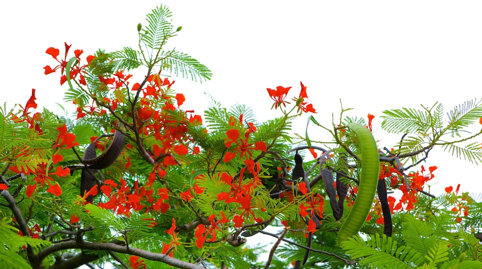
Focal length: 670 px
Please check if the long curved seed pod seen at (364, 182)'s width goes beyond 0.1m.
Answer: Nope
How far back from the lens is the long curved seed pod seen at (364, 182), in m? Digits only.
Answer: 2.50
